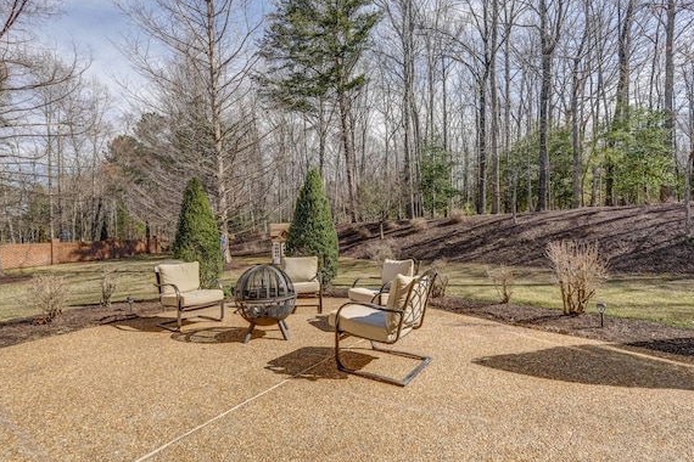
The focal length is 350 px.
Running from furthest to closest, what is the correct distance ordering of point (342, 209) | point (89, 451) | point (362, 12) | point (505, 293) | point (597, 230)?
point (342, 209), point (362, 12), point (597, 230), point (505, 293), point (89, 451)

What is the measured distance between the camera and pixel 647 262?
29.9ft

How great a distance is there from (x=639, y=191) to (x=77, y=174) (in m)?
31.3

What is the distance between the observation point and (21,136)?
9.25m

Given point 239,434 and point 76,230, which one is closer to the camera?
point 239,434

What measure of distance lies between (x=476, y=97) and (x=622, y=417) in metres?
24.7

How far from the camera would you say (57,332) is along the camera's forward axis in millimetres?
4694

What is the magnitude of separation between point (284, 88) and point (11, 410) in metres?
16.1

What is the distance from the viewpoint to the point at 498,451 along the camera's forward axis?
224 cm

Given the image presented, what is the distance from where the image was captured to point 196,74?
29.1ft

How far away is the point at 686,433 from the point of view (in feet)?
8.05

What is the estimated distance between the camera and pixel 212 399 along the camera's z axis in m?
2.87

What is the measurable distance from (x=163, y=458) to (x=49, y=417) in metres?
1.21

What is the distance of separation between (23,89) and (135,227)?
21.0 metres

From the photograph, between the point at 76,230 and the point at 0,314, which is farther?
the point at 76,230

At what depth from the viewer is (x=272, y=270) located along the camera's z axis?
449 centimetres

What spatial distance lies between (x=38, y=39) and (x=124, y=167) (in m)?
19.1

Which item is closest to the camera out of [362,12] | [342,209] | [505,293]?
[505,293]

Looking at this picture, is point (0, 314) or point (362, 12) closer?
point (0, 314)

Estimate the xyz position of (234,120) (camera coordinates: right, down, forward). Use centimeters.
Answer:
(-311, -303, 967)

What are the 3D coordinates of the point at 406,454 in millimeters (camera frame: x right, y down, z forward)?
(367, 1403, 2211)

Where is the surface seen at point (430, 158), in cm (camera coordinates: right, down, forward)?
(430, -376, 1860)

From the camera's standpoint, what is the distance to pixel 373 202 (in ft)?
60.0
